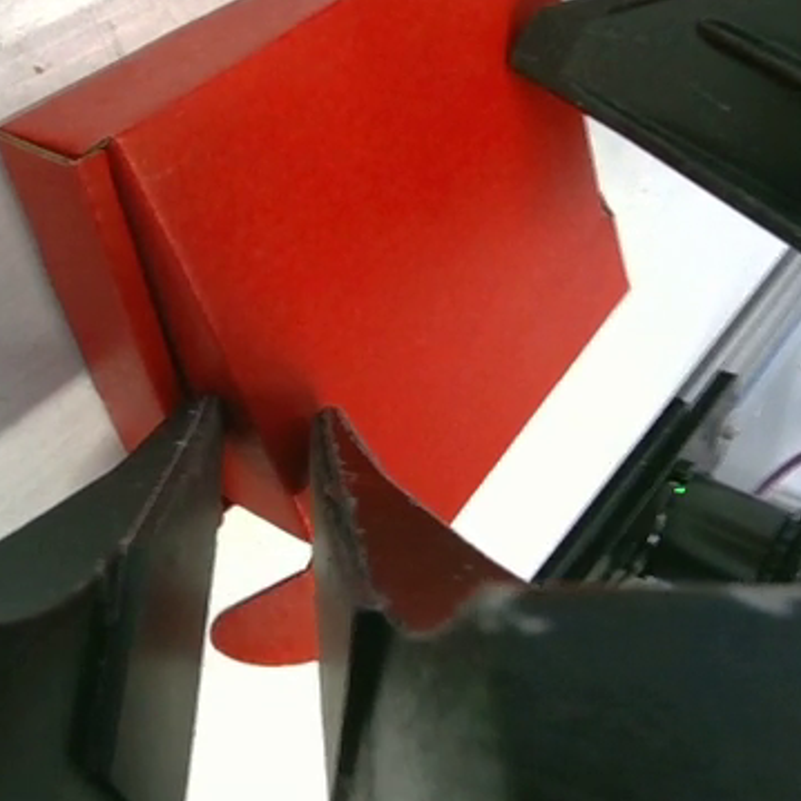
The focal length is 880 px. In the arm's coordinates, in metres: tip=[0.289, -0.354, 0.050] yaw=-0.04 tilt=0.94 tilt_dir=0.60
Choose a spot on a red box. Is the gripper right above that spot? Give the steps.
Red box: at (309, 204)
Going straight down, the gripper lands at: (262, 421)
Offset right in the image ≈ 0.013 m
Offset up in the image ≈ 0.035 m
Image right, in the arm's axes = (cos(yaw), sin(yaw)) = (cos(-0.04), sin(-0.04)) = (0.999, -0.040)
Image up, in the arm's axes = (-sin(yaw), cos(yaw)) = (0.040, 0.999)
Move = offset right × image right + offset up × image up = 0.013 × (0.999, -0.040) + 0.035 × (0.040, 0.999) = (0.014, 0.034) m
Target = tip + move = (0.289, -0.354) + (0.014, 0.034) = (0.303, -0.320) m
Length of the move = √(0.014² + 0.034²) = 0.037 m
Lined up (within 0.02 m)? 0.037 ≥ 0.02, so no
